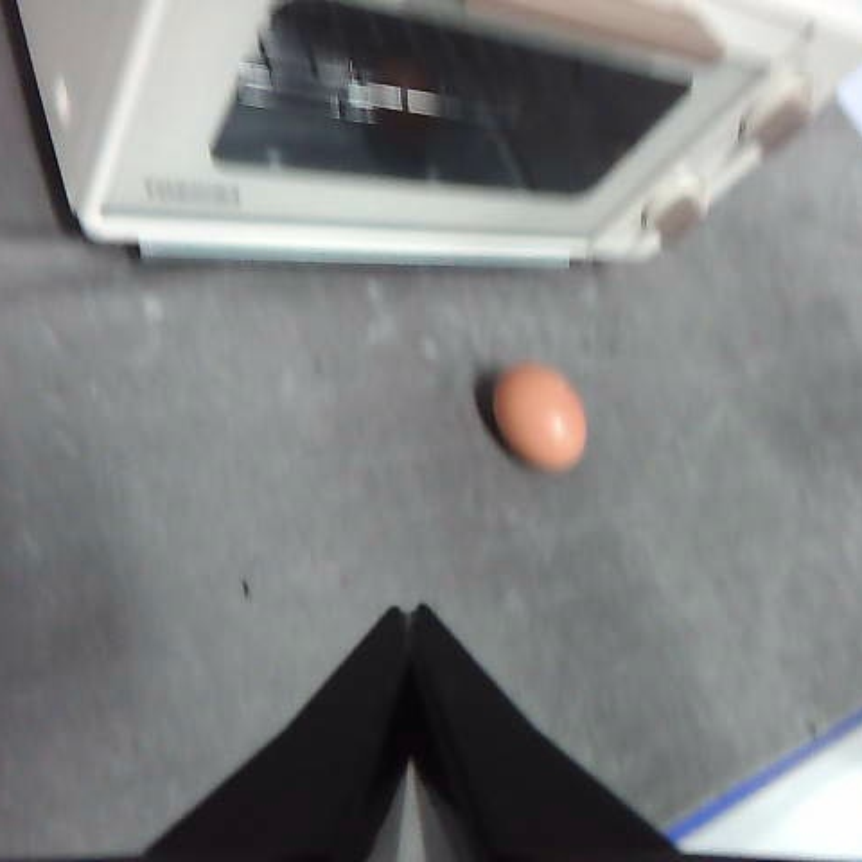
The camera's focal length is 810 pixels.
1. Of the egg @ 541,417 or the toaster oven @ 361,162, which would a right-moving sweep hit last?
the egg
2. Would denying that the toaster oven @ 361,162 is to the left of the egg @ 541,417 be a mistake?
yes
